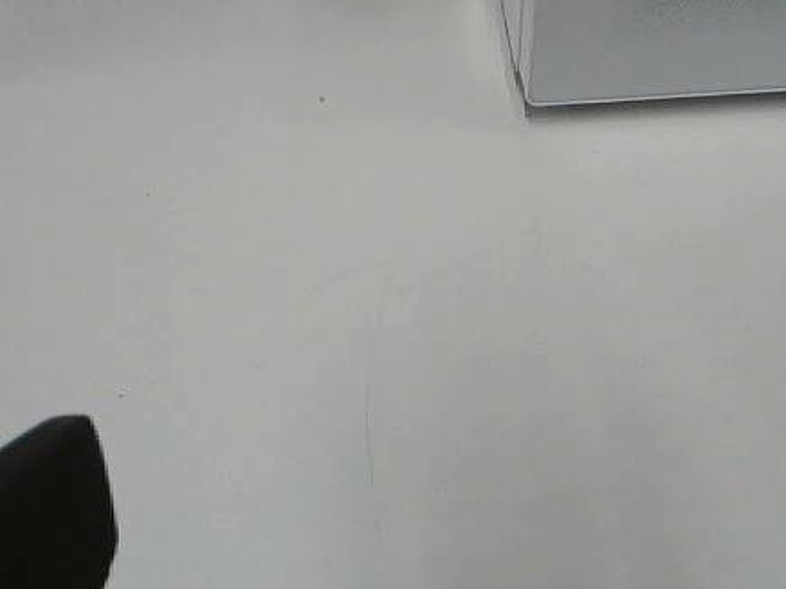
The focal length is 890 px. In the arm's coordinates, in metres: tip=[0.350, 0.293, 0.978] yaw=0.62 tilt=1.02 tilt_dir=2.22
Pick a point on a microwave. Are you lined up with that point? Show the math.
Microwave: at (628, 2)
Spot straight below the gripper: below the picture
Gap right in the picture ≈ 0.087 m
Gap up in the picture ≈ 0.366 m
Picture right, in the arm's axes = (cos(yaw), sin(yaw)) = (cos(0.62), sin(0.62)) = (0.814, 0.581)
Picture up, in the arm's axes = (-sin(yaw), cos(yaw)) = (-0.581, 0.814)
Move = gap right × picture right + gap up × picture up = 0.087 × (0.814, 0.581) + 0.366 × (-0.581, 0.814) = (-0.142, 0.348) m
Goal = tip + move = (0.350, 0.293) + (-0.142, 0.348) = (0.208, 0.641) m
Length of the move = √((-0.142)² + 0.348²) = 0.376 m
Lined up (within 0.02 m)? 0.376 ≥ 0.02, so no
